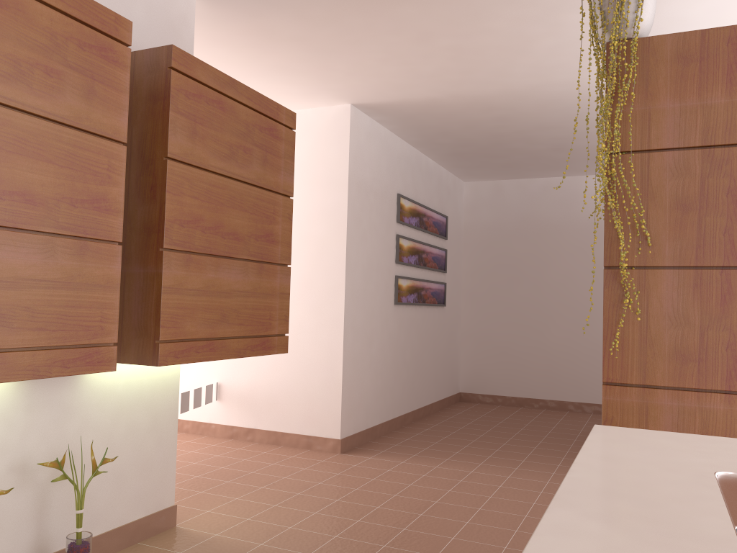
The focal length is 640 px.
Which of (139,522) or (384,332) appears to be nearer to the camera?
(139,522)

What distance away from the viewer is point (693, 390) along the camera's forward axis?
211 cm

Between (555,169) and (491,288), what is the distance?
4.81 ft

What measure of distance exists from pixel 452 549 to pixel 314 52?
2.73 meters

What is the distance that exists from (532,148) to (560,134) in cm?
50

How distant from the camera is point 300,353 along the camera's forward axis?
4.67 metres

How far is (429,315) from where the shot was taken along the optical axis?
20.5 feet

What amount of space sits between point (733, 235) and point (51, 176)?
214cm

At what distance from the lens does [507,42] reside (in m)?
3.47

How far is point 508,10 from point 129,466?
2726mm

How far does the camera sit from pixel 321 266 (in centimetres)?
464

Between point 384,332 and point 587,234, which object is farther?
point 587,234

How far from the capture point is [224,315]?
2683mm

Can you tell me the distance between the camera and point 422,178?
19.8ft

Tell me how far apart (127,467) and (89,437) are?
0.87 feet

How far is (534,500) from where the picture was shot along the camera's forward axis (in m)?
3.51

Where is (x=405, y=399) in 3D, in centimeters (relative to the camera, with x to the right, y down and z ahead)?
(33, 109, 566)

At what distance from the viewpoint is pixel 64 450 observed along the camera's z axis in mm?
2400

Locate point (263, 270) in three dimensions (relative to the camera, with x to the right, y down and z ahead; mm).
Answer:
(-486, -28, 2944)

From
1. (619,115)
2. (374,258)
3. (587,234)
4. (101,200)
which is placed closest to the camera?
(101,200)

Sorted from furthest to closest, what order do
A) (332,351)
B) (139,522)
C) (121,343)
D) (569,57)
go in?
(332,351)
(569,57)
(139,522)
(121,343)

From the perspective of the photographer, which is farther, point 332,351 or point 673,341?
point 332,351

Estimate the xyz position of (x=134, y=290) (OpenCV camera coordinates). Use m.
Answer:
(-0.88, 0.05, 2.40)
